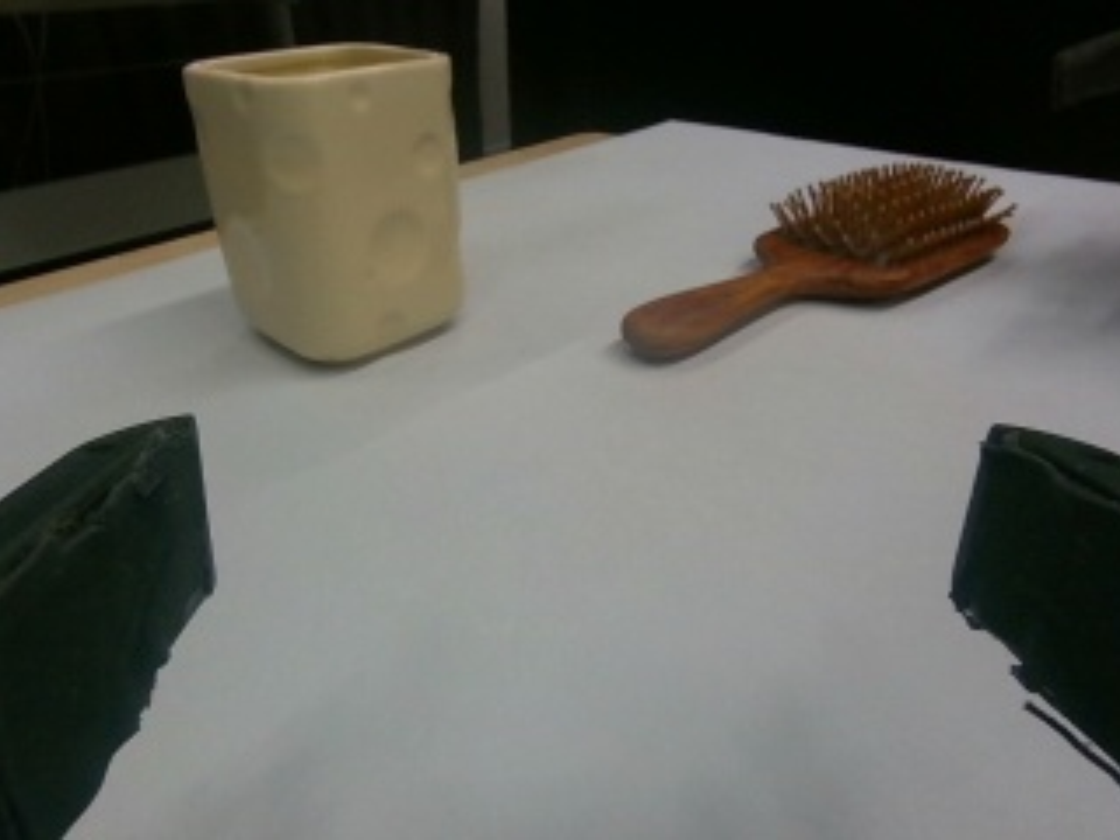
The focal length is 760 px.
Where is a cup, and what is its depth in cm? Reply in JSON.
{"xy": [330, 194], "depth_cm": 27.0}
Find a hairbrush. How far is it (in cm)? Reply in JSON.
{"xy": [820, 264], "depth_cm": 35.6}
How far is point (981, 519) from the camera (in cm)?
8.7
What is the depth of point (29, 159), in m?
1.539
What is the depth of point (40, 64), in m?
1.498
